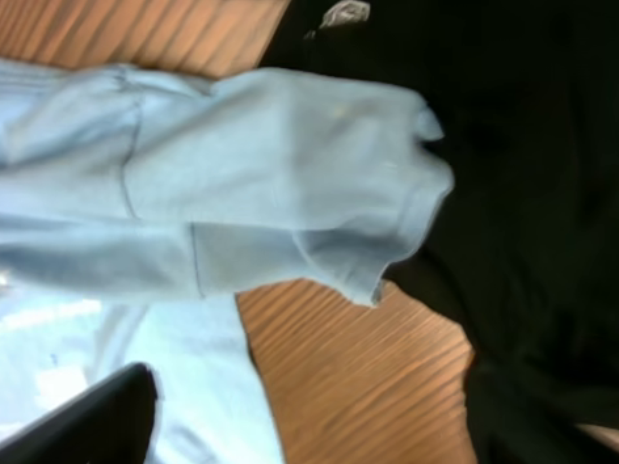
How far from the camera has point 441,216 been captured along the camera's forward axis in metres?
0.212

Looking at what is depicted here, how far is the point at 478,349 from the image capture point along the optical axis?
0.266m

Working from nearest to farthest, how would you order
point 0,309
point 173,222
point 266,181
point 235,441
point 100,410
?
point 100,410
point 266,181
point 173,222
point 0,309
point 235,441

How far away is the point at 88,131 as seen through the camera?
232mm

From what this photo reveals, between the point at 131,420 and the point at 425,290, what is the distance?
19.1 cm

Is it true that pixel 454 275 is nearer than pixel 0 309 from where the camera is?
Yes

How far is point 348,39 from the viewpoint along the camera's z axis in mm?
184

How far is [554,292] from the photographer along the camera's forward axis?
22.2cm

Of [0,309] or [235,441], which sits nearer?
[0,309]

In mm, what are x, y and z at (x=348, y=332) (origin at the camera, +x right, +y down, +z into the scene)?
(25, 65, 276)

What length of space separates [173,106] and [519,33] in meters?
0.164

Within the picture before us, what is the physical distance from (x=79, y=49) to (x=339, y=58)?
0.436 ft

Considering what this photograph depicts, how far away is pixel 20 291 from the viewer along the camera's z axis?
286 mm

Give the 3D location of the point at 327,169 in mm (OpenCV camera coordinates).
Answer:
(8, -29, 199)

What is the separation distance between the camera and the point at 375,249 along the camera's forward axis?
0.226m

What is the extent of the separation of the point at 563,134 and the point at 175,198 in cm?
18.0

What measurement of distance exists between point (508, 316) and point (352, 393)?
122 millimetres

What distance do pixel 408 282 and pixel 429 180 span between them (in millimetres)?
70

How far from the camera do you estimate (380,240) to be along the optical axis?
0.222 metres

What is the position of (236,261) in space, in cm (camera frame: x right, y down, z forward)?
(-4.2, 1.7, 24.7)

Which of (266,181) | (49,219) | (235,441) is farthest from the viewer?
(235,441)

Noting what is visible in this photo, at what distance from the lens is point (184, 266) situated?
0.848ft

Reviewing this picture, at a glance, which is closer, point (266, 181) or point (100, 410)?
point (100, 410)
